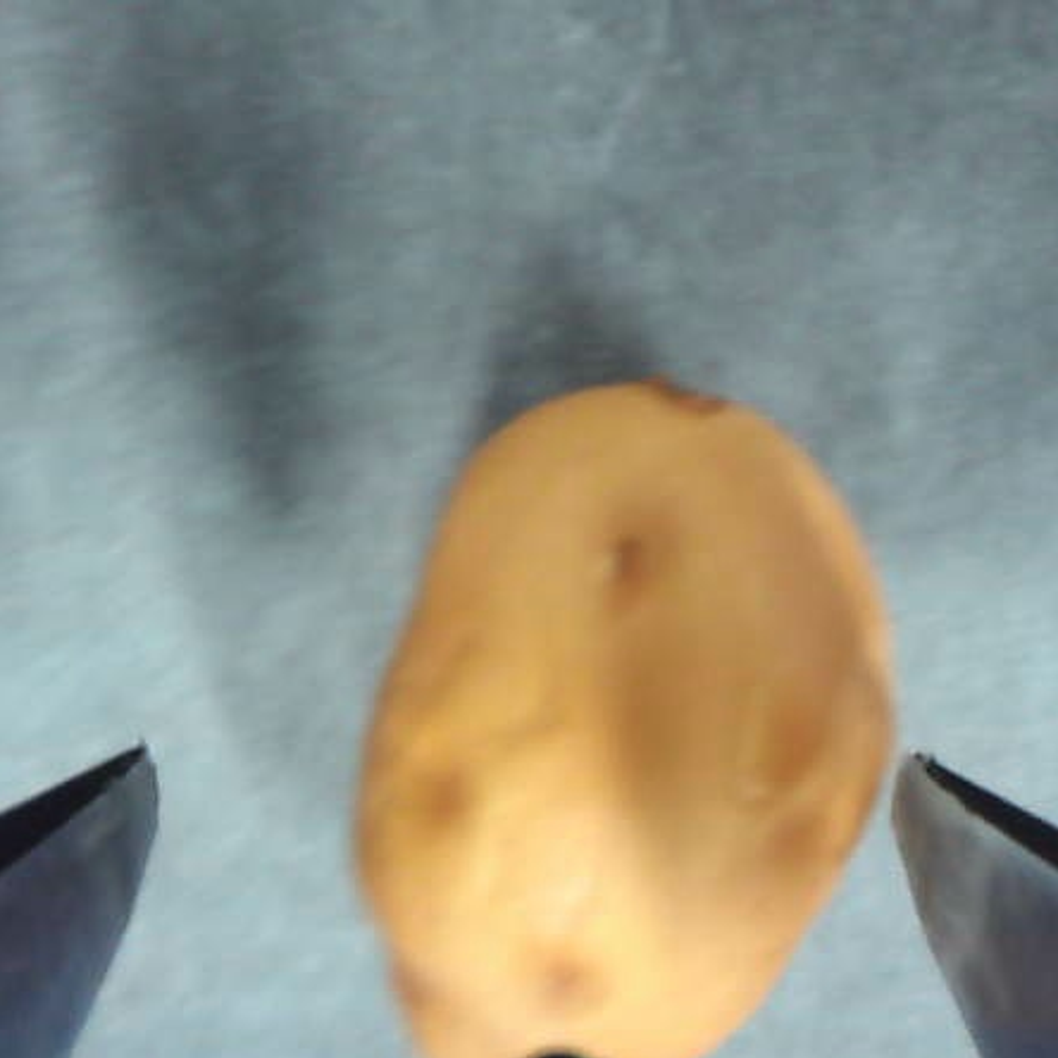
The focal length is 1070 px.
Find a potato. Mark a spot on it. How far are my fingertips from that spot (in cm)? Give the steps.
Where the fingertips would meet: pixel (544, 776), depth ≈ 13.4 cm
Potato: pixel (635, 730), depth ≈ 12.0 cm
Forward = object depth - fingertip depth = 12.0 - 13.4 = -1.4 cm
Right of the fingertips ≈ 1.0 cm
Down from the fingertips ≈ -0.8 cm
Straight-line distance = √(forward² + right² + down²) = √((-1.4)² + 1.0² + (-0.8)²) = 1.9 cm
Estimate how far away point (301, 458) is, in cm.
16.4
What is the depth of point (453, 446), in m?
0.164
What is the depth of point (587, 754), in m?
0.121
